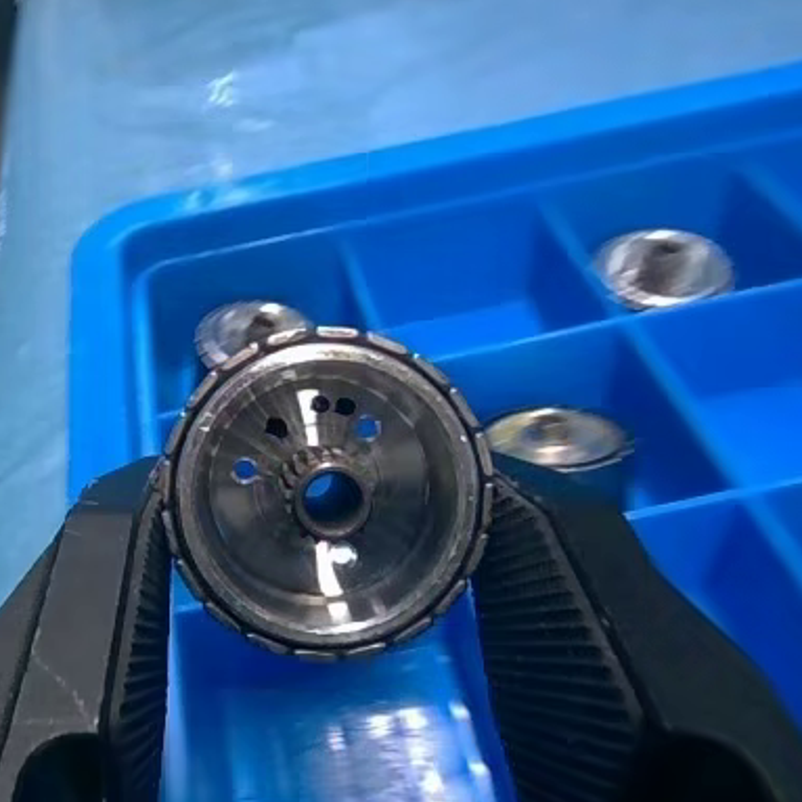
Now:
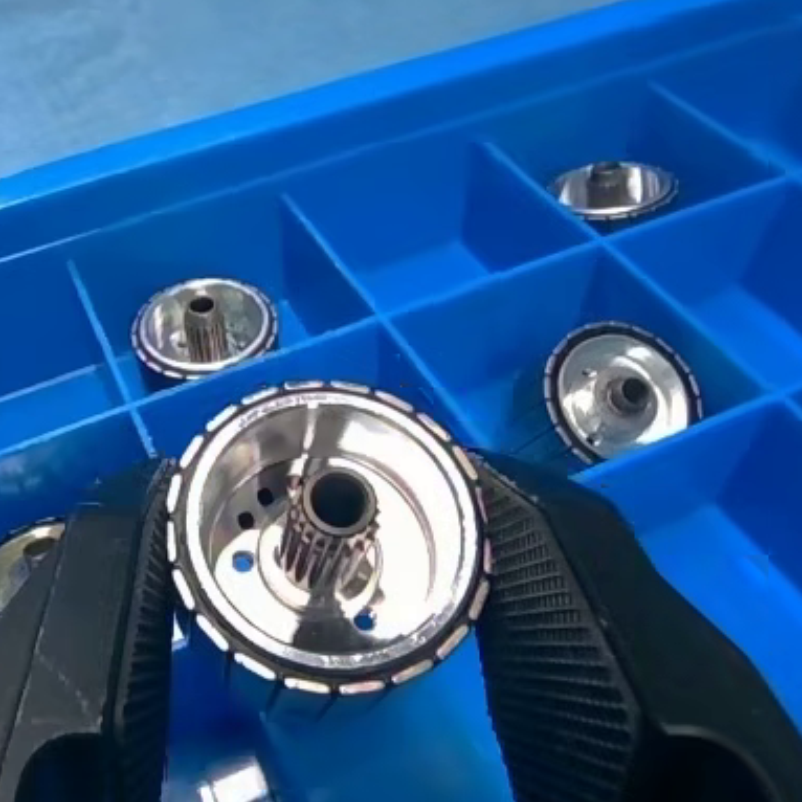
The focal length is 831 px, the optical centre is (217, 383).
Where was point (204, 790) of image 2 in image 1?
hidden
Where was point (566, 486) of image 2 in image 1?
on the gripper
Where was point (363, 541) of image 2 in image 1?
moved
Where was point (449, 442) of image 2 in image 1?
on the gripper
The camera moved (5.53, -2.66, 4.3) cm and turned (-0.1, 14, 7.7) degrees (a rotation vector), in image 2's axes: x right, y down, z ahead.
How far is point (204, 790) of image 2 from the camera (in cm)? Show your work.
Same point in image 1: hidden, so can't triangulate
Depth by eye: about 13.9 cm
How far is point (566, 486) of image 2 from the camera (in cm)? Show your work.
Same point in image 1: it moves with the camera, so can't triangulate
Depth by eye: about 8.3 cm
